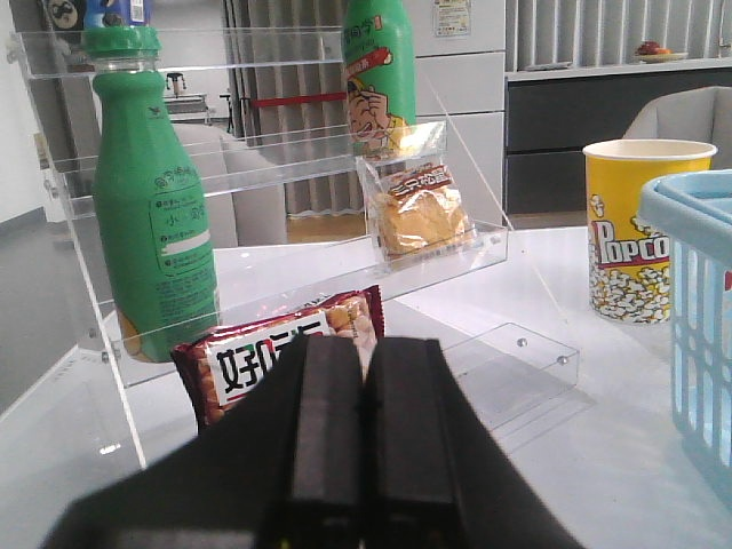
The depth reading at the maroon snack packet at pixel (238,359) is 13.2 inches.
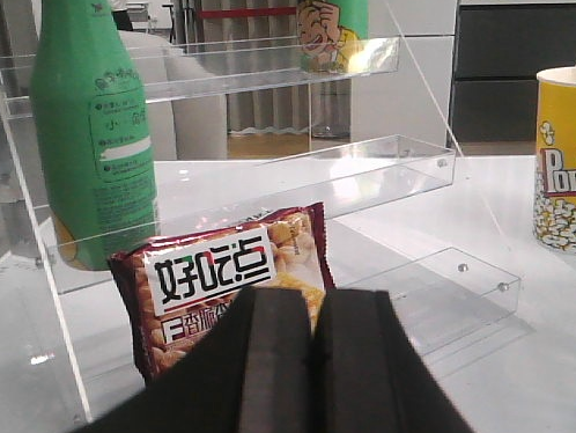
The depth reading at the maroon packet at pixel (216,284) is 13.7 inches.
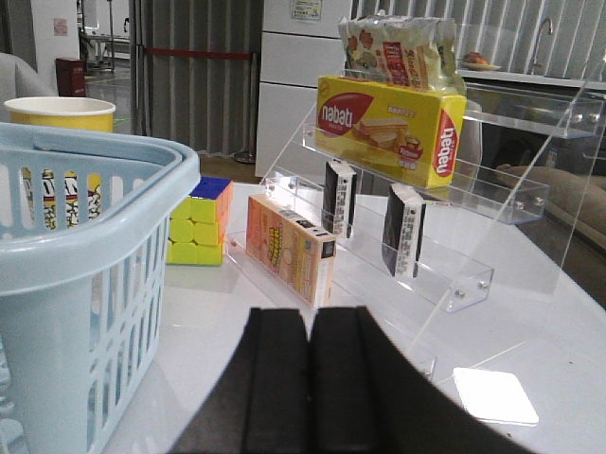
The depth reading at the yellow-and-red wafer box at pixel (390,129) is 19.2 inches.
